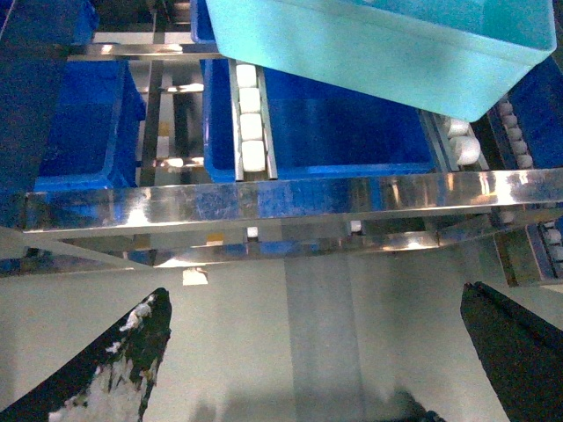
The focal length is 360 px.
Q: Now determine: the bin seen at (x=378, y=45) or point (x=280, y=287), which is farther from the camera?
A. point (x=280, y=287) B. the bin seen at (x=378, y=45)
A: A. point (x=280, y=287)
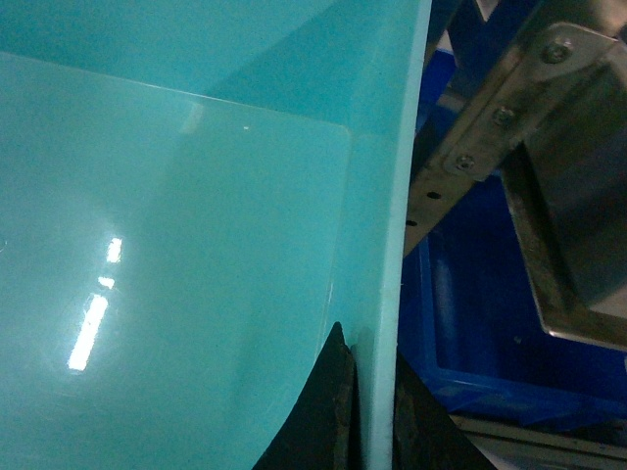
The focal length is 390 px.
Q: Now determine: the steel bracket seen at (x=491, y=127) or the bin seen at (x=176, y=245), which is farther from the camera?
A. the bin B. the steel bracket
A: B. the steel bracket
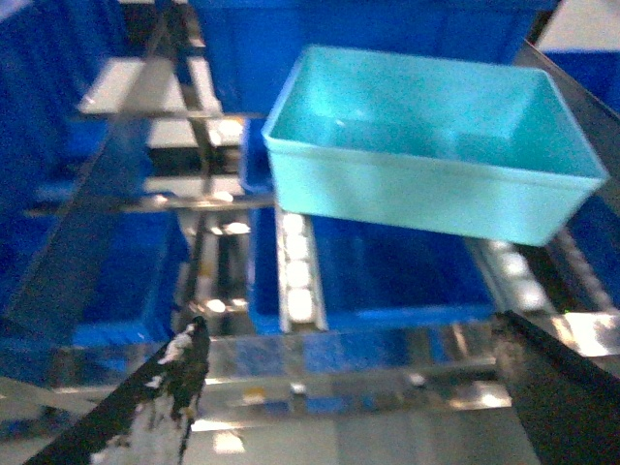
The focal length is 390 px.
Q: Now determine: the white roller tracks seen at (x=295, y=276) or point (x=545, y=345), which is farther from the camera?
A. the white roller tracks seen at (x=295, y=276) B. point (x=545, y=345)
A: A. the white roller tracks seen at (x=295, y=276)
